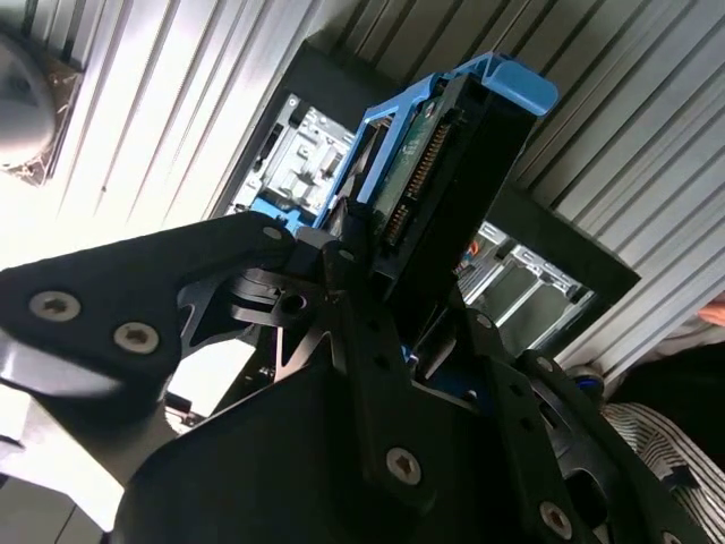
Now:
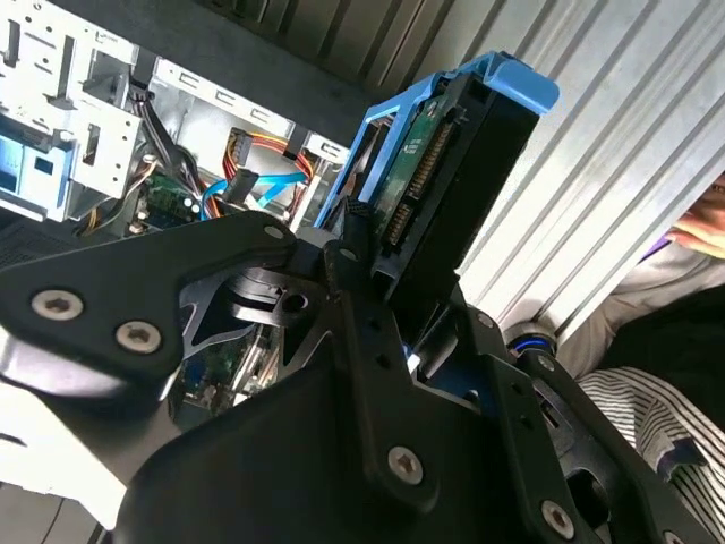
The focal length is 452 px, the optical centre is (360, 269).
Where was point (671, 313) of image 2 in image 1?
[675, 361]
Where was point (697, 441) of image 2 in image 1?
[691, 468]
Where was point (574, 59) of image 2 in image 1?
[662, 180]
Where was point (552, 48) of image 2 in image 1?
[648, 171]
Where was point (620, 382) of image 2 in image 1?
[628, 415]
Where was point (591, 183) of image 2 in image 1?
[654, 267]
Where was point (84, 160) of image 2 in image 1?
hidden
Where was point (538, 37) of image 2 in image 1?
[640, 163]
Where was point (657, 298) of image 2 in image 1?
[667, 348]
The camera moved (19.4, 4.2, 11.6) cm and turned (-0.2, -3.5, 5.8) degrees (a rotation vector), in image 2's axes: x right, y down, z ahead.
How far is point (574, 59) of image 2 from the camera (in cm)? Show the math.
Match in image 1: (662, 180)
Lens distortion: small
Corrected for the turn = (662, 180) rotated by (0.2, 3.5, -5.8) degrees = (693, 142)
Disparity in x = 693 - 574 = 119 px
Pixels from centre = 693 - 360 = 333 px
Depth = (focal length · move right - pixels from centre · move ahead) / disparity = (452 · 19.4 - 333 · 11.6) / 119 = (8768.8 - 3862.8) / 119 = 4906 / 119 = 41.2 cm
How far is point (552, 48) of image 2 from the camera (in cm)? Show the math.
Match in image 1: (648, 171)
Lens distortion: small
Corrected for the turn = (648, 171) rotated by (0.2, 3.5, -5.8) degrees = (676, 134)
Disparity in x = 676 - 552 = 124 px
Pixels from centre = 676 - 360 = 316 px
Depth = (focal length · move right - pixels from centre · move ahead) / disparity = (452 · 19.4 - 316 · 11.6) / 124 = (8768.8 - 3665.6) / 124 = 5103.2 / 124 = 41.2 cm
